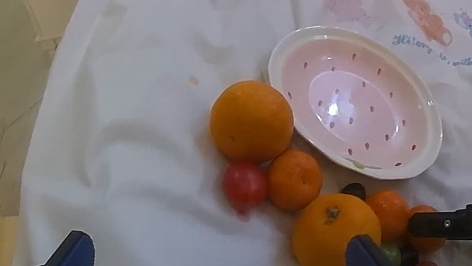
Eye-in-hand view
[request] With the pink plate seen at (358,102) as the goal, is the required motion of the large orange seen at (250,122) to the left or to the right in the image?
[reply] right
[request] Is the large orange seen at (250,122) under 38 mm wide? True or false?
[reply] false
